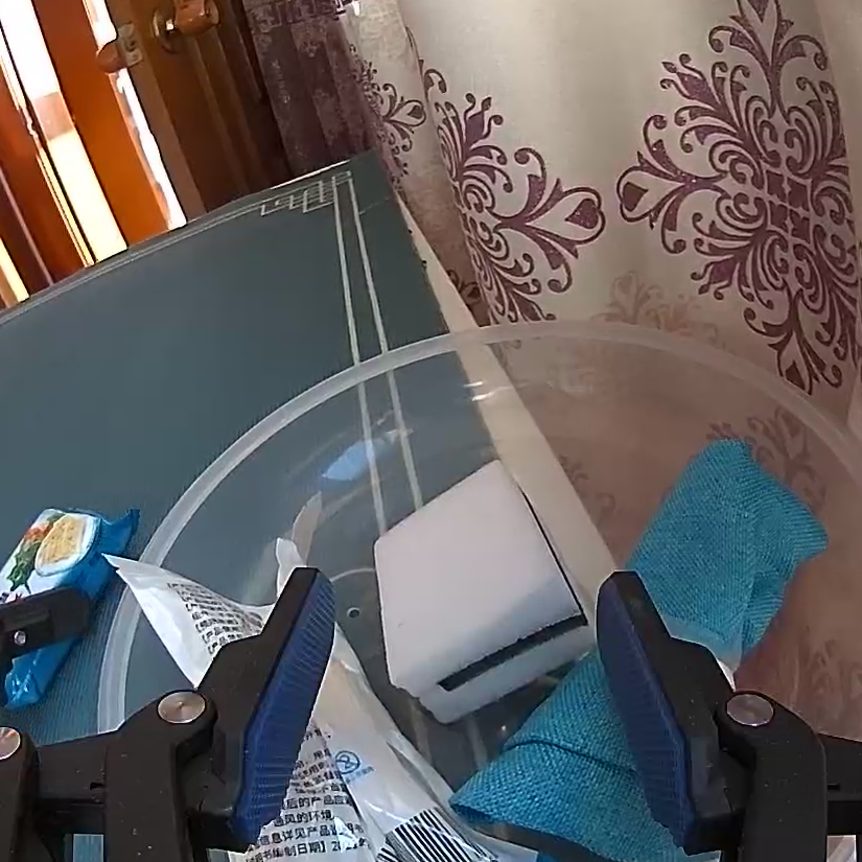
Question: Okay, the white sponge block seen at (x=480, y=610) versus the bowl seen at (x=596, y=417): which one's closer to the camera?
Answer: The white sponge block, I think.

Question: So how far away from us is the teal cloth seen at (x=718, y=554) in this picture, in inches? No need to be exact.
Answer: Around 5 inches.

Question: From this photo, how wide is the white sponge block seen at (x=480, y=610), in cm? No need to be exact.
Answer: 4 centimeters

